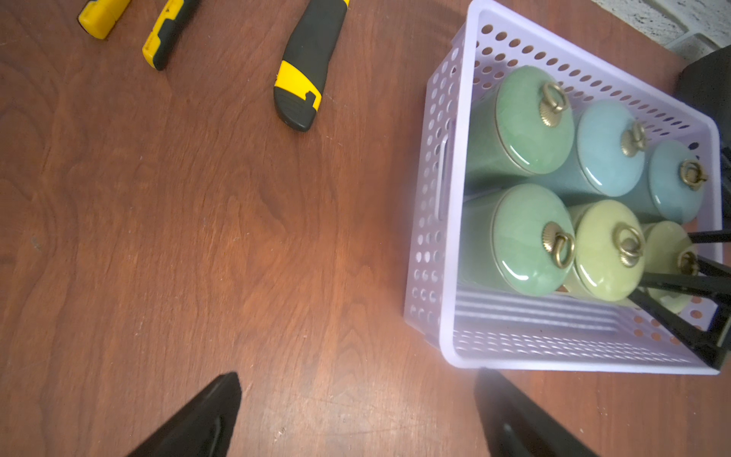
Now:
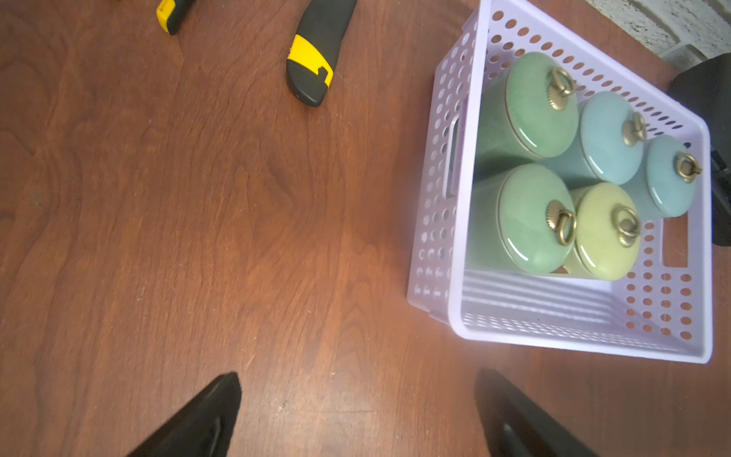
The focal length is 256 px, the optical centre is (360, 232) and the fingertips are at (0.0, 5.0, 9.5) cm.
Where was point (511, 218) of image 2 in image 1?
[505, 242]
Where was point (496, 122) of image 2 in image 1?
[489, 139]
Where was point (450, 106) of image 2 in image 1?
[441, 124]
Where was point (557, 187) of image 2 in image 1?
[554, 207]
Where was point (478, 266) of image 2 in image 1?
[474, 284]
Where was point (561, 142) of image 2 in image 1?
[556, 157]
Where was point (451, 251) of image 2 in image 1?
[442, 278]
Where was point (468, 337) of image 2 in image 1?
[461, 366]
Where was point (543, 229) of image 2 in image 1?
[539, 252]
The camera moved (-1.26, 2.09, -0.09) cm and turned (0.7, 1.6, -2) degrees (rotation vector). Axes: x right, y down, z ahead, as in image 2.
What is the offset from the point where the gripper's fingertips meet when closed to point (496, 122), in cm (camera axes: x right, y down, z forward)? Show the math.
In image 1: (489, 139)
Lens distortion: small
With the camera's turn undone = (489, 139) rotated by (-0.7, -1.6, 2) degrees = (483, 148)
Parallax in y = 148 - 122 = 26 px
Pixels from centre = 148 - 232 = -84 px
Depth = (focal length * move down - pixels from centre * move ahead) / parallax = (256 * 2.09 - (-84) * (-0.09)) / 26 = (535.04 - 7.56) / 26 = 527.48 / 26 = 20.3 cm
Right of the camera ≈ 10.8 cm
Down from the camera ≈ -8.2 cm
From the fingertips = (right, down, depth) - fingertips = (10.8, -8.2, 20.3) - (0.0, 5.0, 9.5) = (10.8, -13.2, 10.8) cm
Between the fingers? no
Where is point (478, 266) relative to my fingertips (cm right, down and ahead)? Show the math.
In image 1: (474, 284)
Lens distortion: small
With the camera's turn undone = (474, 284) rotated by (-0.7, -1.6, 2) degrees = (464, 290)
Parallax in y = 290 - 266 = 24 px
Pixels from centre = 290 - 232 = 58 px
Depth = (focal length * move down - pixels from centre * move ahead) / parallax = (256 * 2.09 - 58 * (-0.09)) / 24 = (535.04 - (-5.22)) / 24 = 540.26 / 24 = 22.5 cm
Right of the camera ≈ 10.4 cm
Down from the camera ≈ 2.7 cm
From the fingertips = (right, down, depth) - fingertips = (10.4, 2.7, 22.5) - (0.0, 5.0, 9.5) = (10.4, -2.3, 13.0) cm
Between the fingers? no
